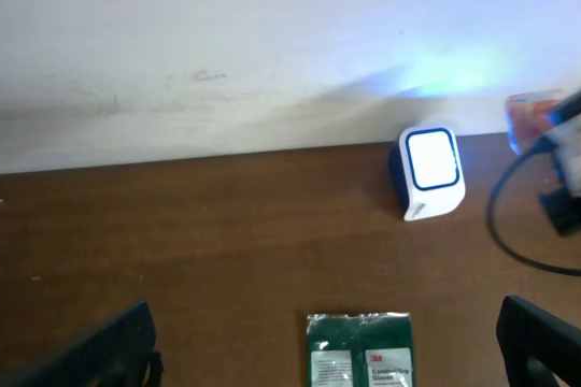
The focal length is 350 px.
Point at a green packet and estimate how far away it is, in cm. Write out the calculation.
Location: (359, 344)
Edge pixels: (308, 349), (412, 349)
Apparent size = 412 - 308 = 104 px
Actual size ≈ 13.8 cm
Distance = focal length × actual size / apparent size = 350 × 13.8 / 104 = 46.4 cm
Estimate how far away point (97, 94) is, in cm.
38.1
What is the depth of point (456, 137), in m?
0.62
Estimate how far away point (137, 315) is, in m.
0.09
